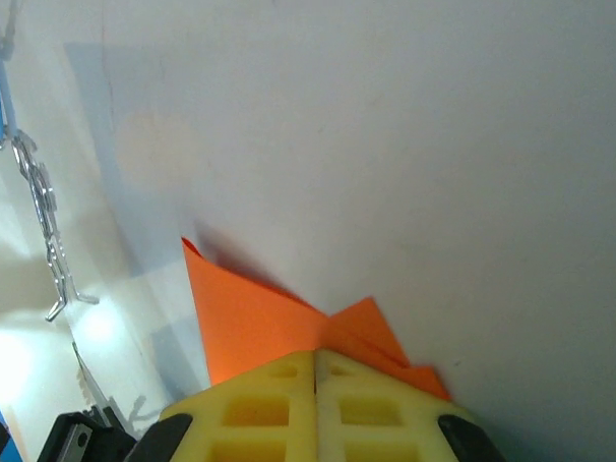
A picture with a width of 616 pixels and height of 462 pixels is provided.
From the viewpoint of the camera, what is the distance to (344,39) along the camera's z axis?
0.062 m

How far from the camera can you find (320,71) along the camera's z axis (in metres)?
0.067

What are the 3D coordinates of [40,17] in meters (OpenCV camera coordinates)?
(-0.138, -0.109, 0.203)

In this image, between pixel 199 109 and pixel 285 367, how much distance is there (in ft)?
0.221

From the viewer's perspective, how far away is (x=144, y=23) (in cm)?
11.3

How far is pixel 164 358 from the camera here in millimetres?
220

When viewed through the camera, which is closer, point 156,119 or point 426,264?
point 426,264

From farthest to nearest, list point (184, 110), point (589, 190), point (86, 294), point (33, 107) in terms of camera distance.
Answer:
point (86, 294) → point (33, 107) → point (184, 110) → point (589, 190)

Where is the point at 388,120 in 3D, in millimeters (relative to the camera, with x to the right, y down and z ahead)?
(12, -17, 60)

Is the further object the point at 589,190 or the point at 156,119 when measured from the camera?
the point at 156,119

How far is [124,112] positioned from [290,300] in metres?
0.103

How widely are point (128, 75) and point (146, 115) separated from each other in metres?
0.016

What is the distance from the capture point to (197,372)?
0.178 m

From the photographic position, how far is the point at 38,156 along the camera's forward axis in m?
0.363

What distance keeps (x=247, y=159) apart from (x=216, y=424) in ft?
0.184

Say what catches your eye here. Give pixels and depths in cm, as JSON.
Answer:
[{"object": "orange paper", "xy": [257, 320], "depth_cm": 11.0}]

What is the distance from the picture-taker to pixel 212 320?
0.132 m

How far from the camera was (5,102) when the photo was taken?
426 mm
